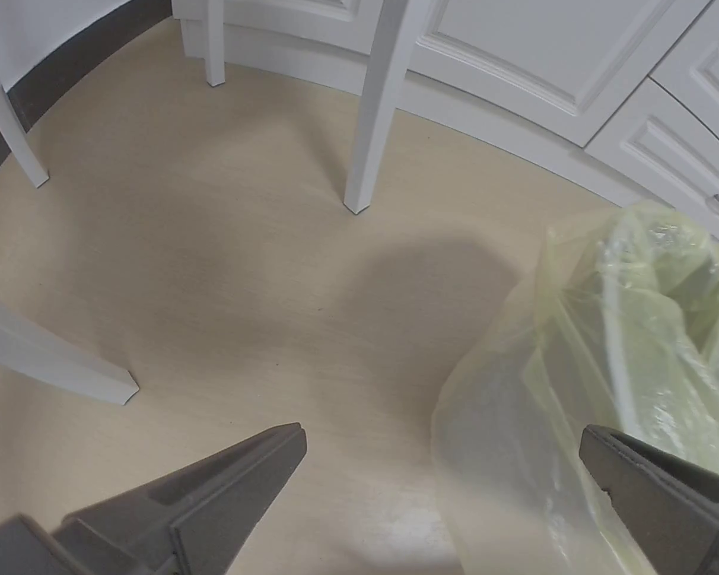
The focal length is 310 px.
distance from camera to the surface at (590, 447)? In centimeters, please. 7.0 centimeters
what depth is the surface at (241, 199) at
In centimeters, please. 38.3 centimeters
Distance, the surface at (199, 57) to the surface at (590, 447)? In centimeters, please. 77.3 centimeters
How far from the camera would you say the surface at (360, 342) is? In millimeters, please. 325 millimeters
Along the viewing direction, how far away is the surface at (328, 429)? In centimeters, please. 28.4 centimeters
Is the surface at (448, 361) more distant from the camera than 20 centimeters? yes
